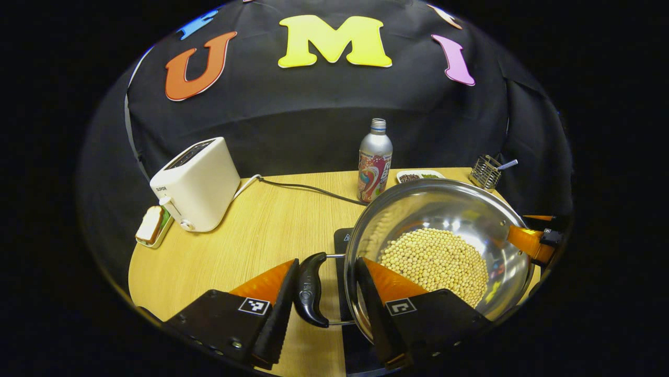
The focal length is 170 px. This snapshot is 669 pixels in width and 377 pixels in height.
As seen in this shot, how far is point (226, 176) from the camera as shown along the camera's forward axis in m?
0.339

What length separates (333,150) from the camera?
1.735 feet

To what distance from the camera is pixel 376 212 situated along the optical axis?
0.179 metres

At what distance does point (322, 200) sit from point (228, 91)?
0.468m

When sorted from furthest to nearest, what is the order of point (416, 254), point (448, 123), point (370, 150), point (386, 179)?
1. point (448, 123)
2. point (386, 179)
3. point (370, 150)
4. point (416, 254)

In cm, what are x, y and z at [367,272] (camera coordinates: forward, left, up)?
(11.6, -2.7, -7.2)

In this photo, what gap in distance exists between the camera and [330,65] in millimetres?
353

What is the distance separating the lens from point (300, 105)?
16.61 inches

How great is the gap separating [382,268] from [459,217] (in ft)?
0.585

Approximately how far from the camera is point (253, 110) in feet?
1.321

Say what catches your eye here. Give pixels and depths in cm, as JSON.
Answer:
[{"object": "dark induction cooktop", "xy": [342, 241], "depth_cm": 24.3}, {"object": "steel pot", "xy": [449, 209], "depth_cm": 21.0}]

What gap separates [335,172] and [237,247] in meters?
0.310

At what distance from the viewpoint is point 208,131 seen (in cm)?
40.1

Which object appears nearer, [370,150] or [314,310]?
[314,310]

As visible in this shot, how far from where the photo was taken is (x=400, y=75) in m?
0.372

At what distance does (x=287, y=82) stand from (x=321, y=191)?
1.213 ft

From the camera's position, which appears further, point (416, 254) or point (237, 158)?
point (237, 158)

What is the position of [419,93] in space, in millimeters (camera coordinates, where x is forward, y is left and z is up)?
(398, -278, 359)
